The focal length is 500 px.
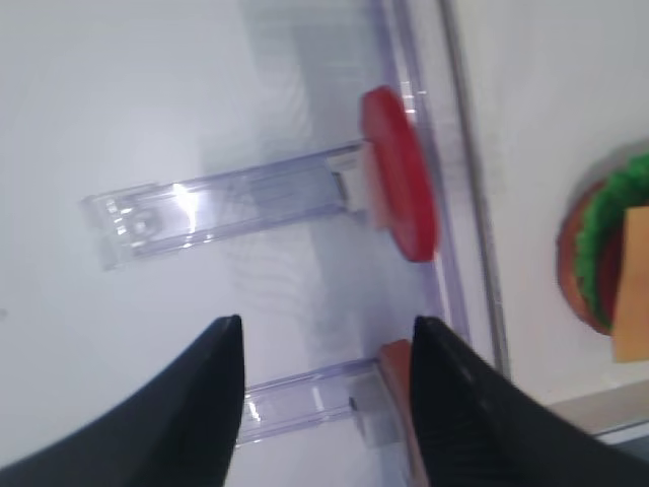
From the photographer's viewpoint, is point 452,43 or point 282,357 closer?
point 452,43

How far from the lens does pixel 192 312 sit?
0.915 feet

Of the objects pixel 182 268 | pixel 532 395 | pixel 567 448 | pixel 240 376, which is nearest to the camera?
pixel 567 448

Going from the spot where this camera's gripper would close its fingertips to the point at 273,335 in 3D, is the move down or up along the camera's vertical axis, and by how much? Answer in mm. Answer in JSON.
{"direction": "down", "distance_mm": 38}

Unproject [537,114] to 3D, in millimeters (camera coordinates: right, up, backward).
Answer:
(117, 59, -276)

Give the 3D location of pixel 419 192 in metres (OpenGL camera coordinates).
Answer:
(0.036, 0.011, -0.193)

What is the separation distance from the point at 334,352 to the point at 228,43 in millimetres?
181

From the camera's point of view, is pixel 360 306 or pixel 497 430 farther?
pixel 360 306

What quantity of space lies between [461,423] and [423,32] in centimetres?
21.9

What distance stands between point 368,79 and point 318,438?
0.705 feet

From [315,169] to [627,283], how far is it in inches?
6.75

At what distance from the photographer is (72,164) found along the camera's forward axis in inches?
9.92

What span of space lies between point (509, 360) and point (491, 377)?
0.239 meters

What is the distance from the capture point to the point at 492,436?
0.070 metres

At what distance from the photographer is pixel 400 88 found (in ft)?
0.864

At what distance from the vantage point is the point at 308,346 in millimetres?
293

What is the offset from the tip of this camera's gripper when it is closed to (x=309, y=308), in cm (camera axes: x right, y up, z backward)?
(-1.0, -2.2, -16.6)

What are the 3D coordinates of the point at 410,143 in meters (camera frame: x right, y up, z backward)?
(0.032, 0.030, -0.190)

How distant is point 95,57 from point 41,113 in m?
0.038

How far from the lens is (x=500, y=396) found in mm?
82

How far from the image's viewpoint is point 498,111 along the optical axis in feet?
0.896

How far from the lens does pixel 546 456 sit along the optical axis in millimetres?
65

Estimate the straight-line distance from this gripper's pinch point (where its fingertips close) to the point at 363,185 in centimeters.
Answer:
11.8

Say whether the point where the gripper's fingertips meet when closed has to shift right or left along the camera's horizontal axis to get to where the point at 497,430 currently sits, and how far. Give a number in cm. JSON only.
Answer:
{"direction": "right", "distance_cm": 2.4}

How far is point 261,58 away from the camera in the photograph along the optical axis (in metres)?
0.252

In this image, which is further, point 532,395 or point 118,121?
point 532,395

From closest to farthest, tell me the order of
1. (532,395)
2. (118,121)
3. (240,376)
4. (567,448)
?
(567,448)
(240,376)
(118,121)
(532,395)
